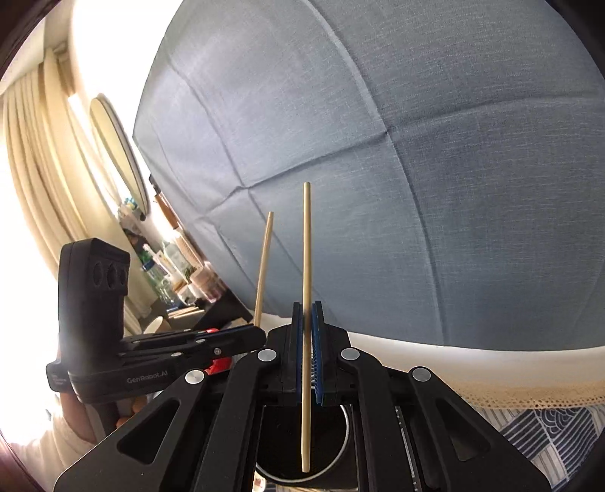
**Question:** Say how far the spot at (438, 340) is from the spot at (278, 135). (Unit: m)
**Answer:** 0.343 m.

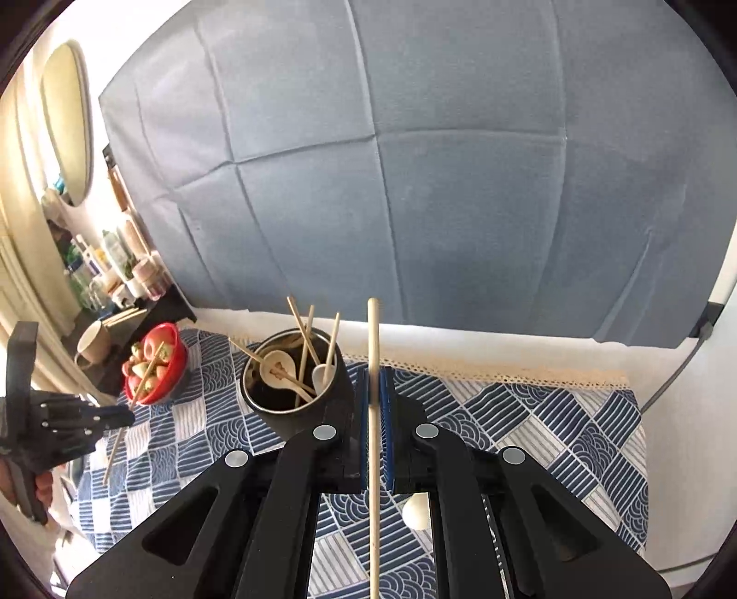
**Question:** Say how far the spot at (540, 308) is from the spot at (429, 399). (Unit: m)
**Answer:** 0.213 m.

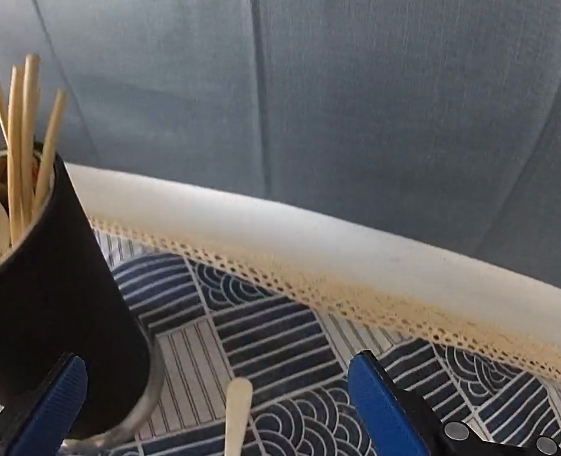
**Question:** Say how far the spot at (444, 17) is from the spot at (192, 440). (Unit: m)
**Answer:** 0.301 m.

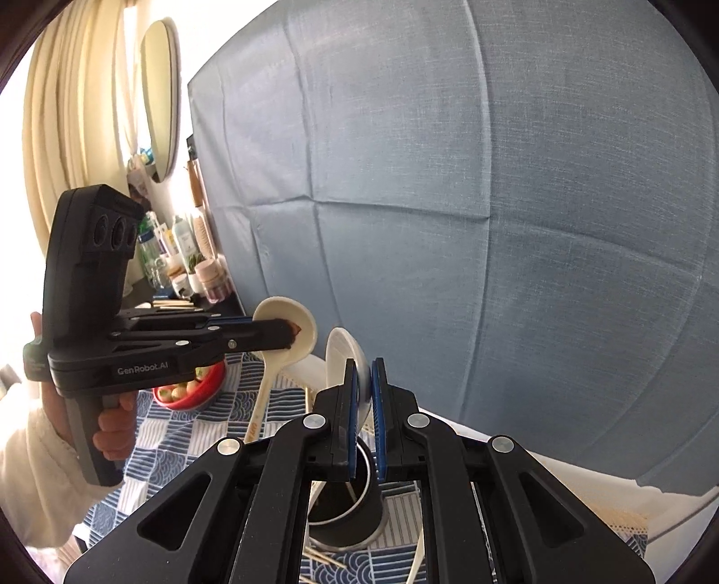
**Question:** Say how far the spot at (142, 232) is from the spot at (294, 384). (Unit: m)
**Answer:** 0.843 m.

